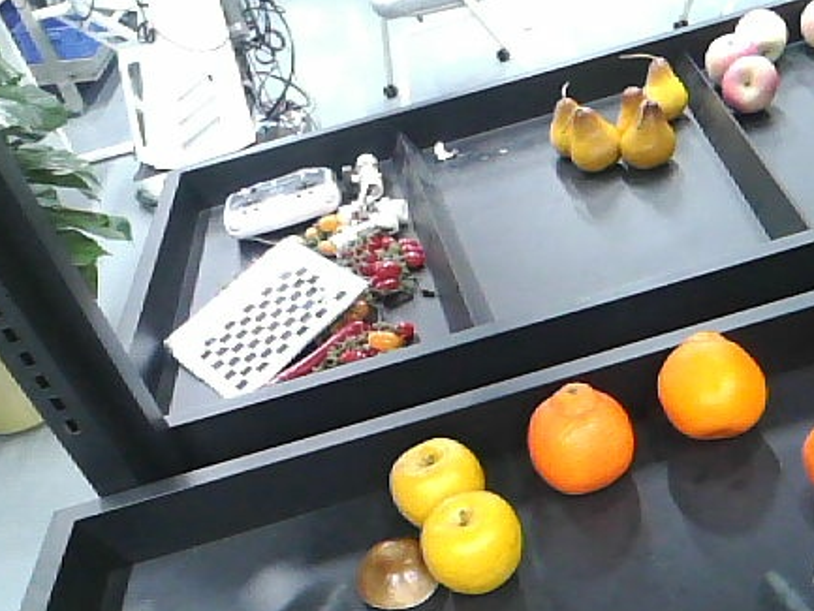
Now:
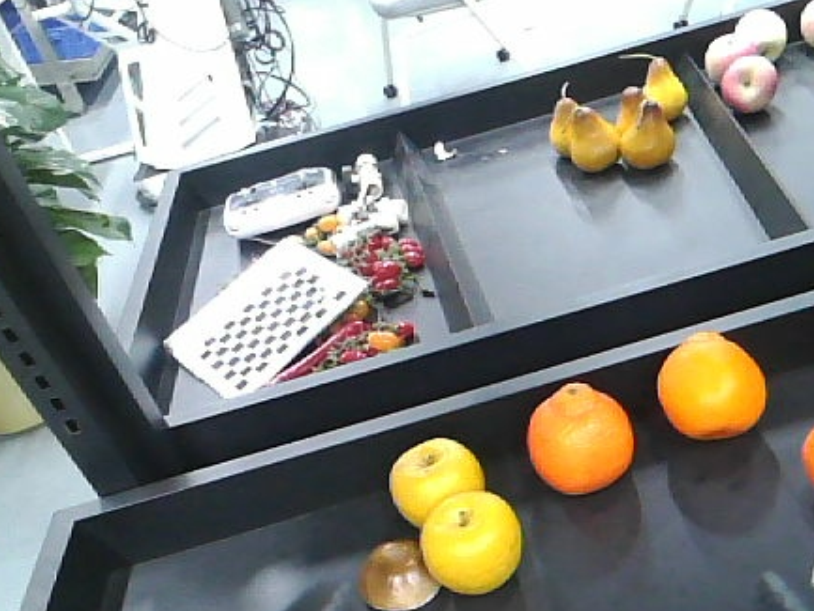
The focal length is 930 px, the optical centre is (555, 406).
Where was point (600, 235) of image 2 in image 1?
[600, 235]
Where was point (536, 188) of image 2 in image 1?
[536, 188]
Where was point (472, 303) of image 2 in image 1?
[473, 303]
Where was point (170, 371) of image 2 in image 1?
[170, 371]
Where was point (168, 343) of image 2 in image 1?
[168, 343]
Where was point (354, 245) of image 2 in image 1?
[354, 245]
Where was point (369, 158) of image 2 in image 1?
[369, 158]
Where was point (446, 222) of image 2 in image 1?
[446, 222]
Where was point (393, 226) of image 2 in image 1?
[394, 226]
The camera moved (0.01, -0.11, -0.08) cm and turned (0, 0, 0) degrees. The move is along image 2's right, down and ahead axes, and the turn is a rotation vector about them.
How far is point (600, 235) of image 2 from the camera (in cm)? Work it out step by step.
In image 1: (600, 235)
Lens distortion: small
With the camera's turn undone = (600, 235) rotated by (0, 0, 0) degrees = (600, 235)
Disparity in x = 600 - 600 = 0 px, too small to triangulate
Depth ≈ 117.8 cm
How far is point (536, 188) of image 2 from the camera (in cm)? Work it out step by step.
In image 1: (536, 188)
Lens distortion: small
With the camera's turn undone = (536, 188) rotated by (0, 0, 0) degrees = (536, 188)
Disparity in x = 536 - 536 = 0 px, too small to triangulate
Depth ≈ 131.6 cm
